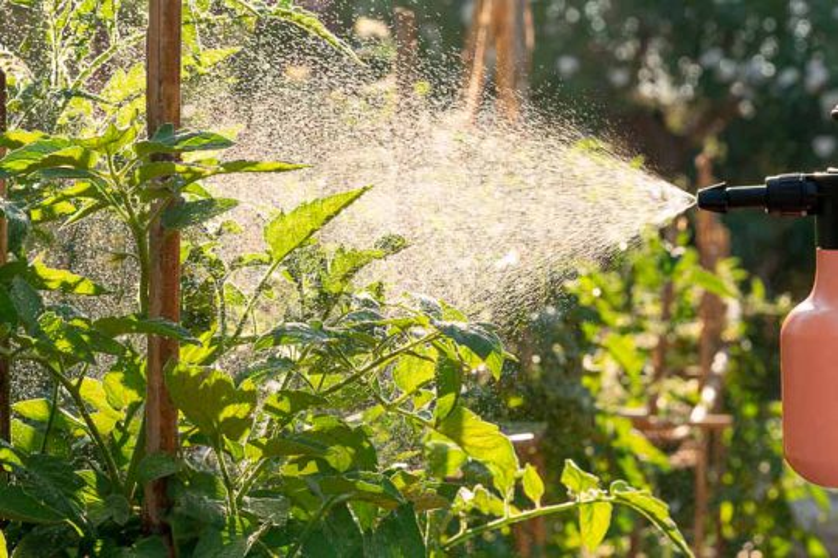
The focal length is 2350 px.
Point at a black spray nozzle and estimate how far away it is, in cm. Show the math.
Position in the image: (765, 196)
Endpoints: (699, 199), (818, 192)
Size in the image = √((818 − 699)² + (199 − 192)²) = 119 px
True size ≈ 7.2 cm
Depth = focal length × true size / size in the image = 2350 × 7.2 / 119 = 142.2 cm
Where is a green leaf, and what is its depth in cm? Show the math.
Position in the image: (145, 327)
Endpoints: (93, 323), (199, 341)
Size in the image = √((199 − 93)² + (341 − 323)²) = 108 px
True size ≈ 6.4 cm
Depth = focal length × true size / size in the image = 2350 × 6.4 / 108 = 139.3 cm
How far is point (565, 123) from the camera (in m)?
1.87
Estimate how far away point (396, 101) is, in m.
1.77
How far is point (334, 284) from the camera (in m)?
1.55
